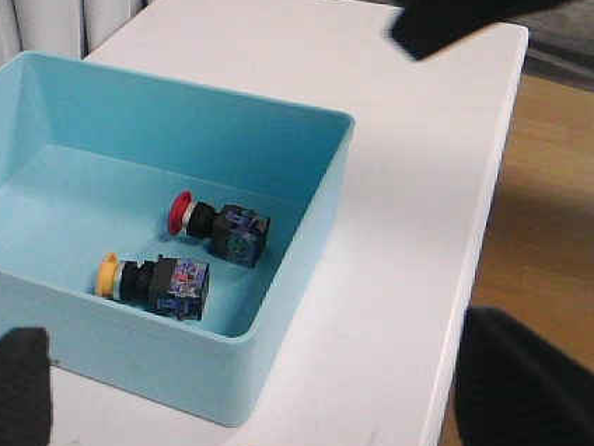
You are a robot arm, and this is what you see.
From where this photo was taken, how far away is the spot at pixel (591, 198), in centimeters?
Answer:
159.6 centimetres.
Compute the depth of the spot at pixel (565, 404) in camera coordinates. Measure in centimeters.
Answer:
8.2 centimetres.
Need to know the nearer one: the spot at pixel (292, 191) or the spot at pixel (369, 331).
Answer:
The spot at pixel (369, 331).
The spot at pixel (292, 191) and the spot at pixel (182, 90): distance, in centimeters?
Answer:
12.5 centimetres.
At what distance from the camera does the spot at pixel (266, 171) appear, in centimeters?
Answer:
58.1 centimetres.
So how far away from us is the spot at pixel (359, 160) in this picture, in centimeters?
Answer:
63.1 centimetres.
